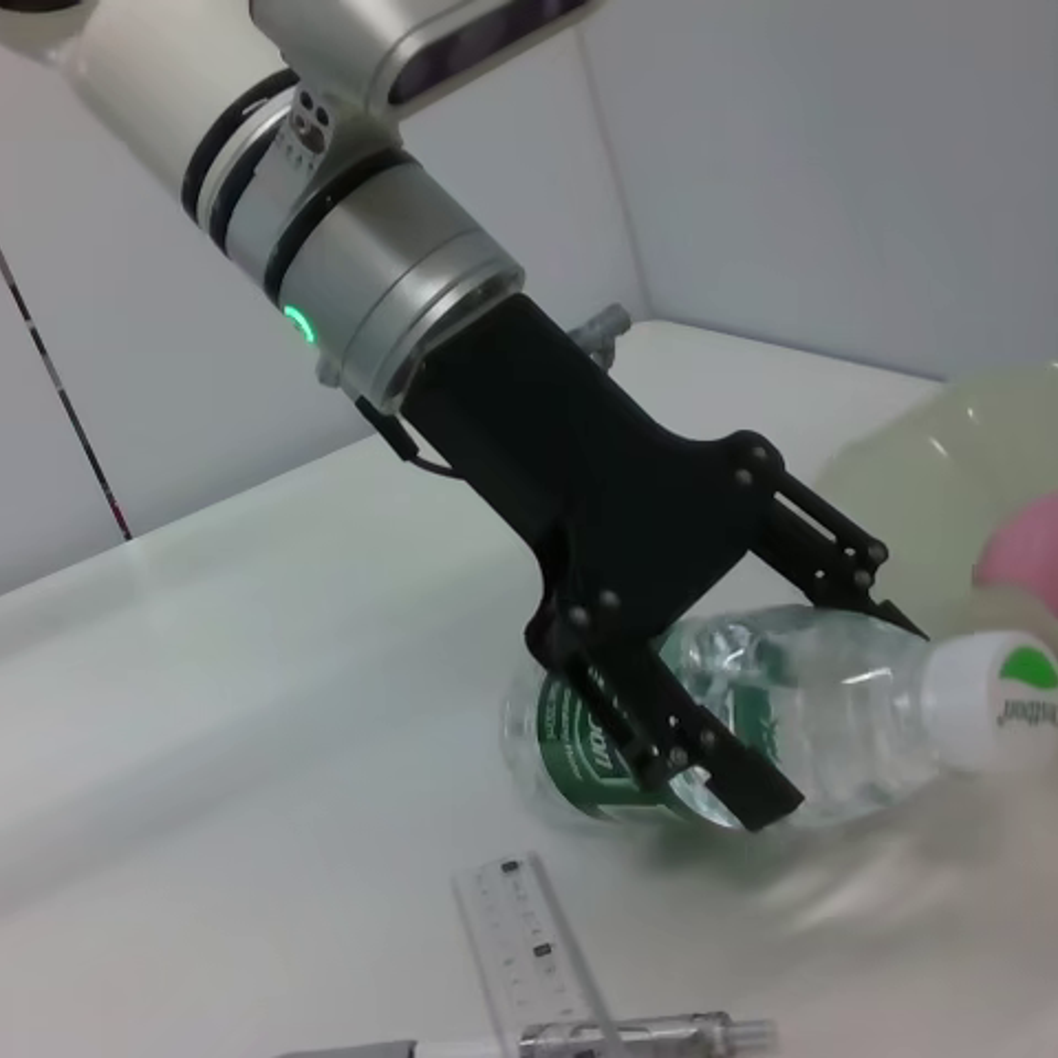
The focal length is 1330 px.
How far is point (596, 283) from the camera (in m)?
0.92
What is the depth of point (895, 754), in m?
0.32
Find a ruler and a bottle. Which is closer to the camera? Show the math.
Ruler: pixel (534, 975), depth ≈ 38.3 cm
Bottle: pixel (867, 710), depth ≈ 32.7 cm
Compare the depths: 32.7 < 38.3
Closer to the camera: bottle
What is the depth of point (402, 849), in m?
0.46
